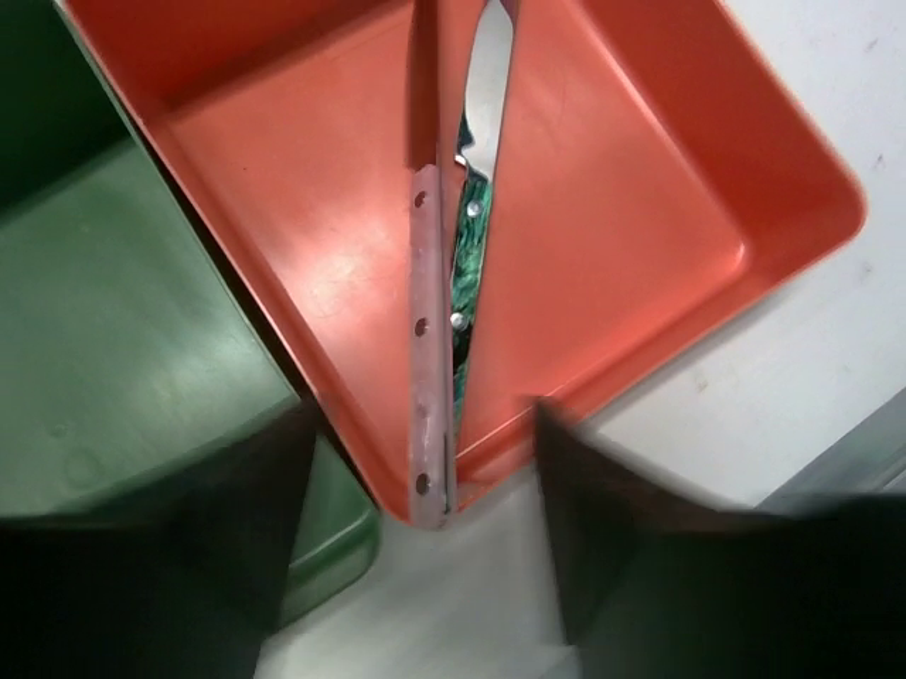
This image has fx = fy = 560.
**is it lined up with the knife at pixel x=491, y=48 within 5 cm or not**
Yes

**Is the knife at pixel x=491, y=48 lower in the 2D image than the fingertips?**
No.

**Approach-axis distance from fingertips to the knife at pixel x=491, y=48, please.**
The gripper's remaining advance to be level with the knife at pixel x=491, y=48 is 16.6 cm.

